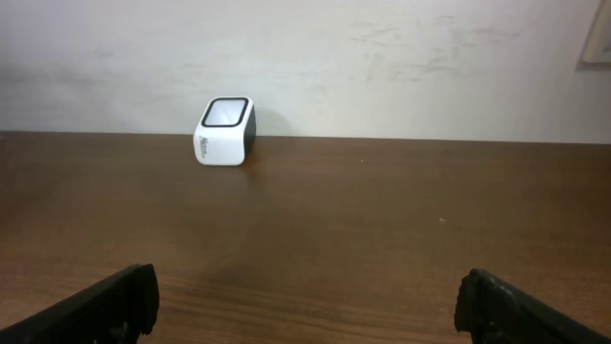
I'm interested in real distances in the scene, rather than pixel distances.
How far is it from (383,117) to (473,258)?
33.3cm

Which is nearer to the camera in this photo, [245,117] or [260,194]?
[260,194]

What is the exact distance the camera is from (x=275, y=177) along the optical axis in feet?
1.657

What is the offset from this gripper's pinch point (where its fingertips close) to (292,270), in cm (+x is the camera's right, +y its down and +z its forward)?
(-1.1, 7.1, 23.2)

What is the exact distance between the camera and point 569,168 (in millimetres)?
484

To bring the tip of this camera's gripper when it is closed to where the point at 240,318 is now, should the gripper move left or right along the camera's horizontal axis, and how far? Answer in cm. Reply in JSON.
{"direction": "left", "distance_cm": 5.7}

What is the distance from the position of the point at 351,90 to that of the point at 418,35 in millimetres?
143

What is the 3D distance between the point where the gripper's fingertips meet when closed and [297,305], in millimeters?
215

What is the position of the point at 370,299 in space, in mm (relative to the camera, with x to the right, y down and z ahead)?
(64, 121, 291)

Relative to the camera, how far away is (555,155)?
523 millimetres

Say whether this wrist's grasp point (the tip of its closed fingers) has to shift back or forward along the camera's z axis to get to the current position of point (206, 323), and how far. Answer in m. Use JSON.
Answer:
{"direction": "forward", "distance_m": 0.183}

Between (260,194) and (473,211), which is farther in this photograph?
(260,194)

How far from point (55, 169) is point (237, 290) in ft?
1.606

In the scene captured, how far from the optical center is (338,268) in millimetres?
326

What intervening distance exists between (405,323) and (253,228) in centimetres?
20.5

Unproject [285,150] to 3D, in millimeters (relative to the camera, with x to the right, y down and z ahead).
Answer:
(-32, -39, 592)

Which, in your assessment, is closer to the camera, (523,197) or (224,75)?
(523,197)

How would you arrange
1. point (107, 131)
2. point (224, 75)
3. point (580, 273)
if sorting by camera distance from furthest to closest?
point (107, 131)
point (224, 75)
point (580, 273)

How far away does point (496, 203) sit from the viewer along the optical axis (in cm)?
41.3

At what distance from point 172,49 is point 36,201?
0.350m

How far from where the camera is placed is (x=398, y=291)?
0.297m

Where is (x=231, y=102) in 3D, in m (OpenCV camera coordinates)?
(-0.134, -0.128, 0.581)

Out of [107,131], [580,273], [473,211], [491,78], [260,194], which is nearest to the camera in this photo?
[580,273]

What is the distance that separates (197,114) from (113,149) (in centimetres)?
18.6

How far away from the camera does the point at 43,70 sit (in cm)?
67.8

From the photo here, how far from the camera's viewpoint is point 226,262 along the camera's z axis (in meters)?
0.344

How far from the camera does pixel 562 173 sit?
470 mm
